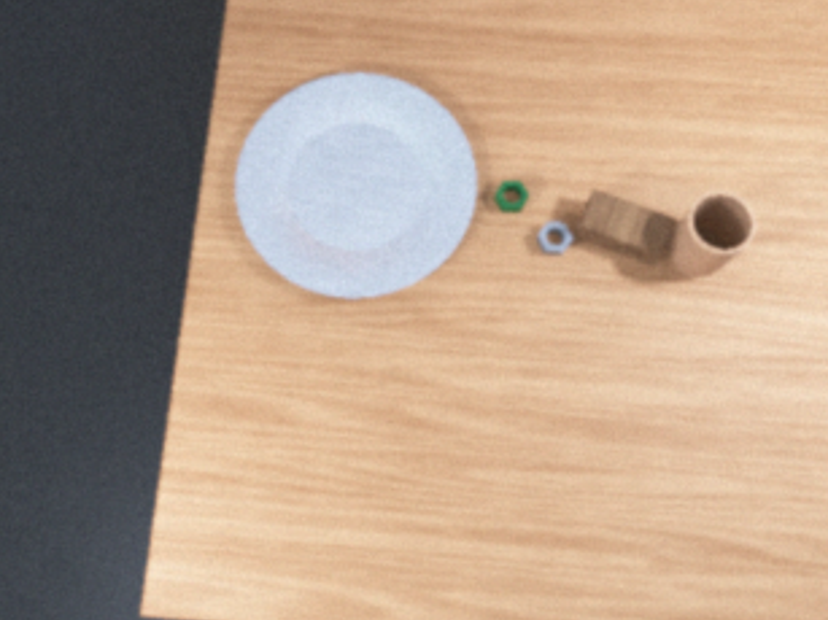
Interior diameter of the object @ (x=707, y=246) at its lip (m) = 0.059
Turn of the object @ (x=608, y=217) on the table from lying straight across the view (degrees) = 22
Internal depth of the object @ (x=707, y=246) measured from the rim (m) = 0.086
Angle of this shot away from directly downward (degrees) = 15
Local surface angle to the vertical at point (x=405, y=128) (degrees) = 77
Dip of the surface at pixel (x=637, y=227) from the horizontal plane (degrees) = 1
